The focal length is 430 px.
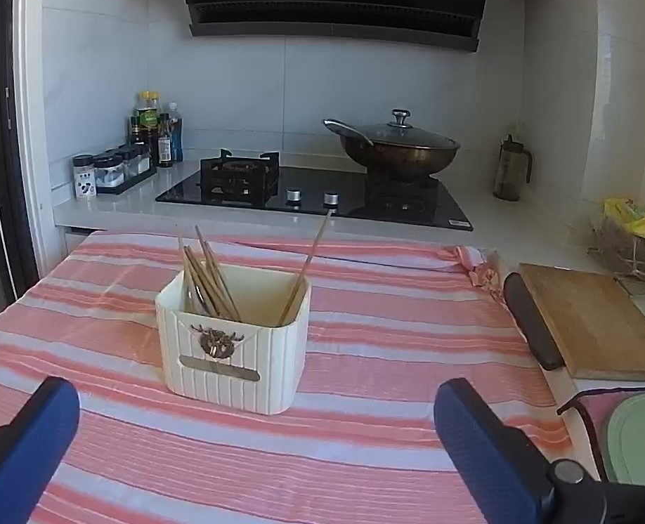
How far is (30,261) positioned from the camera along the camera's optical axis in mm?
889

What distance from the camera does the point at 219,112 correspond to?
4.417 ft

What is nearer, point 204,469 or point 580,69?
point 204,469

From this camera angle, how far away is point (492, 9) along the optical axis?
3.727ft

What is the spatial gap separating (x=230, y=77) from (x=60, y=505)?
4.271ft

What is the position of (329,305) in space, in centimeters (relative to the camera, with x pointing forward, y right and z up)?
(70.4, 1.3, -7.1)

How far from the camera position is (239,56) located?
1.269 m

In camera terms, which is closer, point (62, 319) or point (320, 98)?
point (62, 319)

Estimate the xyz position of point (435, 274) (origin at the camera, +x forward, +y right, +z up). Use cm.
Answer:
(83.3, 22.5, -2.5)

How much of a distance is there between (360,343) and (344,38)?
101.4cm

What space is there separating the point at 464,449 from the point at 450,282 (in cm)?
73.4

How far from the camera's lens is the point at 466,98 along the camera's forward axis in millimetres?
1264

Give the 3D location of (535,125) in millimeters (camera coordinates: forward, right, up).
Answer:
(1131, 649, 393)

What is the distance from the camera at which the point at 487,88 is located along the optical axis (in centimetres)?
124.3

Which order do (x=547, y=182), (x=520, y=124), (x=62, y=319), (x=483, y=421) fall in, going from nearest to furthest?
(x=483, y=421)
(x=62, y=319)
(x=547, y=182)
(x=520, y=124)

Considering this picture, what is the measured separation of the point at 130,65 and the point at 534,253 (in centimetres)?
125.8

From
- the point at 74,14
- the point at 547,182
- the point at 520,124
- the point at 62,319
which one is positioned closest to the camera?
the point at 62,319

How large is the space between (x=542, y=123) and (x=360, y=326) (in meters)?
0.867

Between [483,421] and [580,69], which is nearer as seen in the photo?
[483,421]

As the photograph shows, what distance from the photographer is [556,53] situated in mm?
950

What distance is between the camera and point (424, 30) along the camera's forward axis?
1.114 metres

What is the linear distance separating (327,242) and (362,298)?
160 millimetres

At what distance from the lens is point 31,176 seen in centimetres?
80.8
